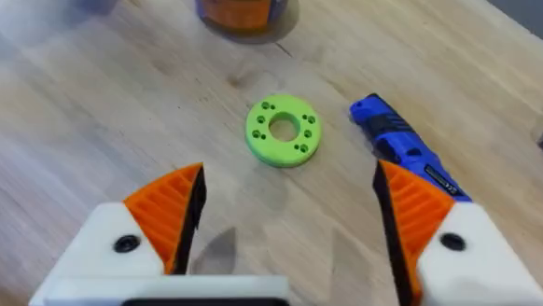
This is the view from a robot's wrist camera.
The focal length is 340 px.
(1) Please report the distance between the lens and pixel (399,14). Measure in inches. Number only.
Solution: 19.7
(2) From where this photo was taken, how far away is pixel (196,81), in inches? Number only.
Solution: 16.9
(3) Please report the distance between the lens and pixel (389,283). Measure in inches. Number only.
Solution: 14.6
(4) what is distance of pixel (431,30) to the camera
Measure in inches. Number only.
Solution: 19.5
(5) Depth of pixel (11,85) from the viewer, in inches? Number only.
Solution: 16.0
